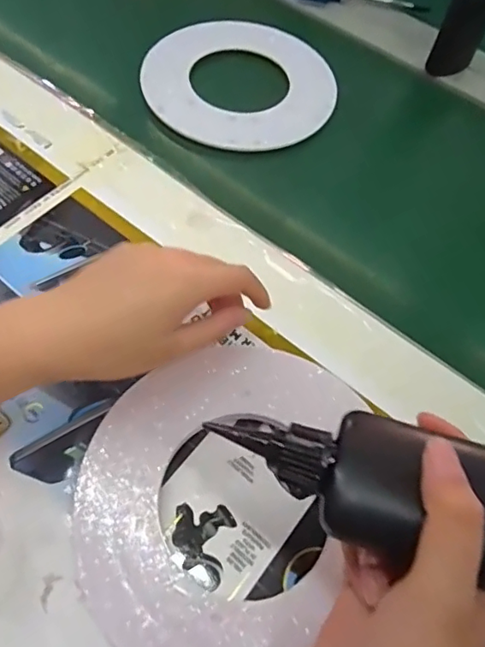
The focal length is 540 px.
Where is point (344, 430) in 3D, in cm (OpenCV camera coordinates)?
(4.5, 4.7, 25.0)

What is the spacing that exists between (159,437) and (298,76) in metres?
0.402

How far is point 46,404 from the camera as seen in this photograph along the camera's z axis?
14.12 inches

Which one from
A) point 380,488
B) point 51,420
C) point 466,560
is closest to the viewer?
point 466,560

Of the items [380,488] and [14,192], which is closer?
[380,488]

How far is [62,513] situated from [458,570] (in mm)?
223

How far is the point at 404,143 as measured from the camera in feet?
1.947

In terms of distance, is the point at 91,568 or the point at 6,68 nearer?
the point at 91,568

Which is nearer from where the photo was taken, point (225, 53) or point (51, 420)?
point (51, 420)

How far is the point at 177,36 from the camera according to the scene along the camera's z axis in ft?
1.830

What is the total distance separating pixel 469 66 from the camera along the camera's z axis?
23.10 inches

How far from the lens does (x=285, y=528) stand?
0.339m

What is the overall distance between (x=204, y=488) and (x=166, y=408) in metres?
0.054

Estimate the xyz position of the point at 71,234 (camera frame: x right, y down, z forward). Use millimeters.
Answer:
(-137, -71, 423)

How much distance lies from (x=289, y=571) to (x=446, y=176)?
1.502 ft

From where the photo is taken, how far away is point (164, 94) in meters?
0.514

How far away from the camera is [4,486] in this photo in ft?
1.088

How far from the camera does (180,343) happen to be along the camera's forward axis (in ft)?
1.009

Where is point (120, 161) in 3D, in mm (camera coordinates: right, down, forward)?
(-109, -144, 466)

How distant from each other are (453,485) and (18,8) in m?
0.775

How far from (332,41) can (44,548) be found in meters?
0.579

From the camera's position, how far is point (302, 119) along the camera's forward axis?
512 millimetres

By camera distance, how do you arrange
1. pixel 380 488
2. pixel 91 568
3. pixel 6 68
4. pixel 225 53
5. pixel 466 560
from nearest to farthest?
pixel 466 560
pixel 380 488
pixel 91 568
pixel 6 68
pixel 225 53
